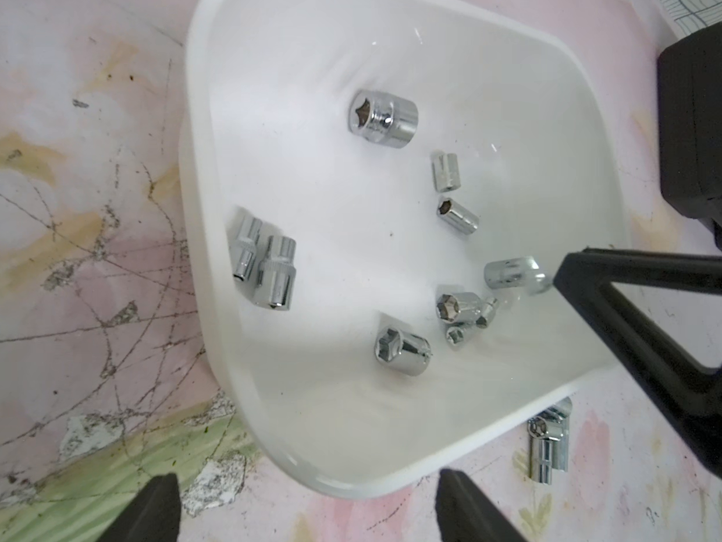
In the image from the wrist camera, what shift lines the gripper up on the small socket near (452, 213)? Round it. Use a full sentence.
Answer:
Before approaching the small socket near (452, 213), the arm must first move 9 cm to the right and 1 cm up.
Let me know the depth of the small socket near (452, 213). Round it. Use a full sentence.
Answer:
The camera depth at the small socket near (452, 213) is 24 cm.
